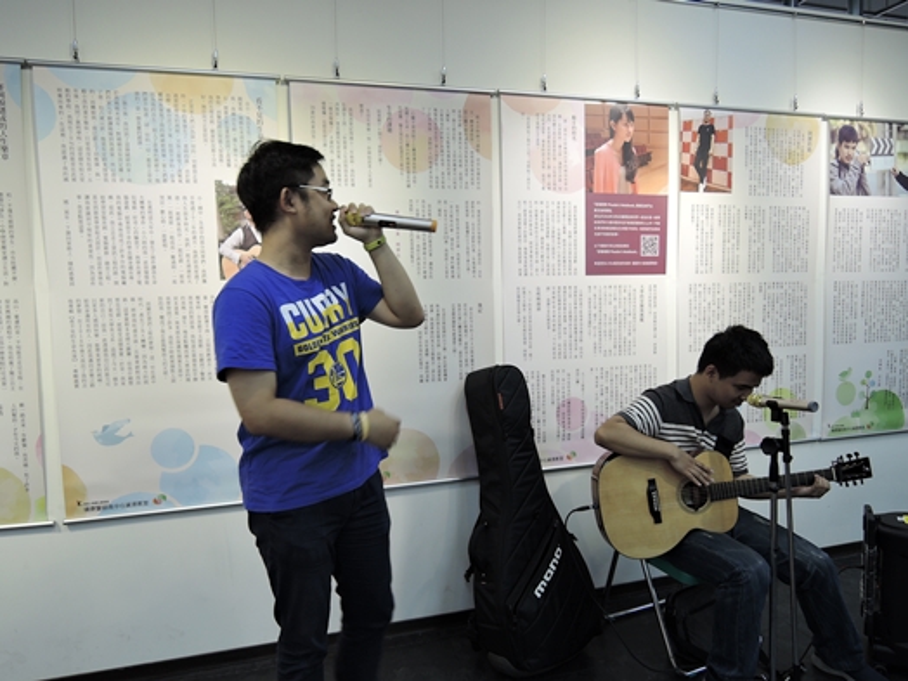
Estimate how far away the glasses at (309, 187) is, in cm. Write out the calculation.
Edges: (291, 186), (332, 200)
Actual size parallel to the image plane ≈ 10.5 cm
Size in the image = sqrt((332 - 291)^2 + (200 - 186)^2) = 43 px
Focal length ≈ 630 px
Depth = focal length * actual size / size in the image = 630 * 10.5 / 43 = 153.8 cm
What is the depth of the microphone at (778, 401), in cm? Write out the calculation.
Edges: (747, 399), (819, 408)
Actual size parallel to the image plane ≈ 24.8 cm
Size in the image = sqrt((819 - 747)^2 + (408 - 399)^2) = 73 px
Depth = focal length * actual size / size in the image = 630 * 24.8 / 73 = 214.0 cm
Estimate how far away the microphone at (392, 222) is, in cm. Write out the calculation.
Edges: (347, 218), (437, 225)
Actual size parallel to the image plane ≈ 22.2 cm
Size in the image = sqrt((437 - 347)^2 + (225 - 218)^2) = 90 px
Depth = focal length * actual size / size in the image = 630 * 22.2 / 90 = 155.4 cm
